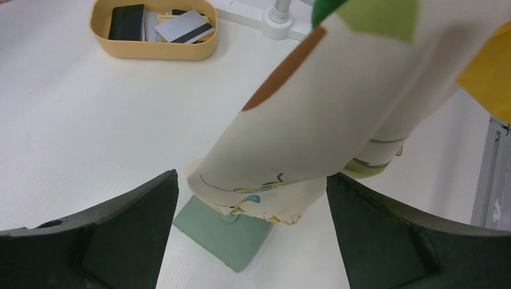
(1) Is the credit cards at [187, 27] located right or left of the gripper in the camera view?
Solution: left
(2) Which horizontal way, in image terms, does the oval wooden tray at [150, 49] need to be moved to align with the gripper?
Solution: right
